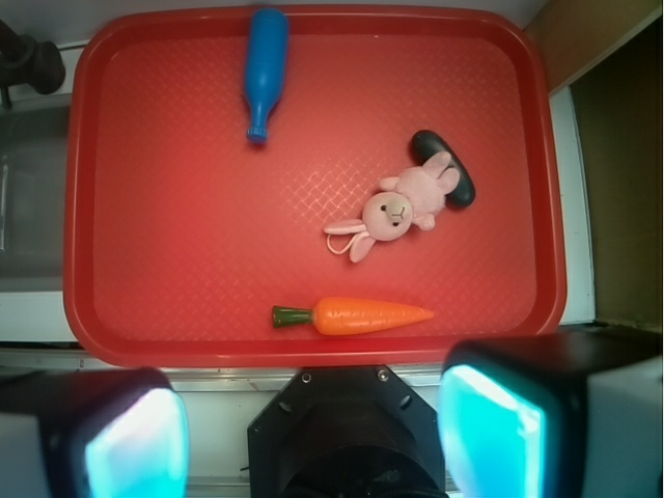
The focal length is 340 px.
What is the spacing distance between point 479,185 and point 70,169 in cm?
32.2

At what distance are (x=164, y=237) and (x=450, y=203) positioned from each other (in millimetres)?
226

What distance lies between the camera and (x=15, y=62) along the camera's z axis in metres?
0.240

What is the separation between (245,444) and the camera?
254 mm

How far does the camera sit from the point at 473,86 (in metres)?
0.278

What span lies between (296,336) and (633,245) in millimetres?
264

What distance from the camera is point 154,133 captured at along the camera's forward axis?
0.882ft

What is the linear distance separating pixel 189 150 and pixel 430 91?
0.202 metres

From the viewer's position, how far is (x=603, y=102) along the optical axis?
251mm

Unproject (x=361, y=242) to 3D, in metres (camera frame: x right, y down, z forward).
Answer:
(0.034, -0.009, 0.255)

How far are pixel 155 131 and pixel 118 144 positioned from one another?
1.24 inches

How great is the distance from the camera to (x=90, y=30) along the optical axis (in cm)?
27.0

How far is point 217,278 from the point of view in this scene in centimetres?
26.1

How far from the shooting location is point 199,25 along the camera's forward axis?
0.268m

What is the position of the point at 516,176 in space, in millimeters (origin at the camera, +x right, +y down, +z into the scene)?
(164, -63, 273)

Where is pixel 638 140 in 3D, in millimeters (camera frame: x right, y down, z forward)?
(236, -83, 224)

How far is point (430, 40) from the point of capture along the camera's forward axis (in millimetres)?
280

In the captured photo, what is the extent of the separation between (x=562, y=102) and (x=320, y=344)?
0.295m
